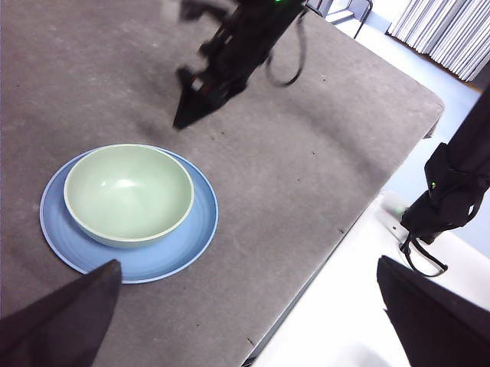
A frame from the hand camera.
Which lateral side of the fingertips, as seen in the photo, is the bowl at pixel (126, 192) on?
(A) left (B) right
A
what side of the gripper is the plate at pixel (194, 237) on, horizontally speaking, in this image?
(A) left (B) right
A
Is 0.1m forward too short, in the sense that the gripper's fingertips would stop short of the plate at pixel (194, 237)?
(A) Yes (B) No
A
